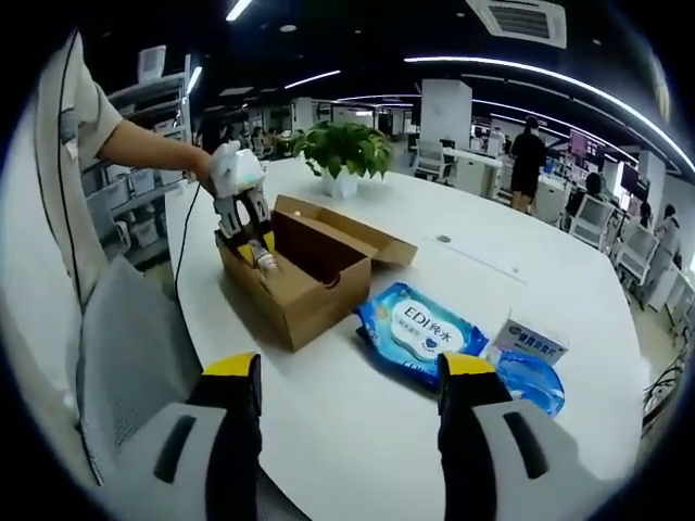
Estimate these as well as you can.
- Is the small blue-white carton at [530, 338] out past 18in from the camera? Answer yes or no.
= No
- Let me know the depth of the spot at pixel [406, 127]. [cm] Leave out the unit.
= 521.7
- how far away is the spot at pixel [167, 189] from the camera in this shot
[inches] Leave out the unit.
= 64.3
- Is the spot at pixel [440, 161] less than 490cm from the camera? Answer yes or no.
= Yes
